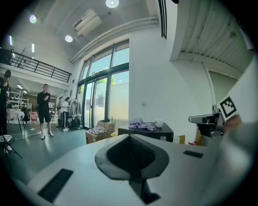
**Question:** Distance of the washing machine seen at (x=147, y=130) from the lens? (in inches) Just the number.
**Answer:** 22.1

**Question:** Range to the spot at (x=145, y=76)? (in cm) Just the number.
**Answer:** 144.5

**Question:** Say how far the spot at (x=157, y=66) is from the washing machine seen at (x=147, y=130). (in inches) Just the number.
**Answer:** 62.1

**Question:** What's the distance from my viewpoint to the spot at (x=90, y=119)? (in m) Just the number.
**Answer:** 2.475

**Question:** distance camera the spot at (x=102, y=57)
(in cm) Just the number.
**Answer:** 277.4

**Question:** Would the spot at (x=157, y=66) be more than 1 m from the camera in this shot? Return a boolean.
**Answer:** true

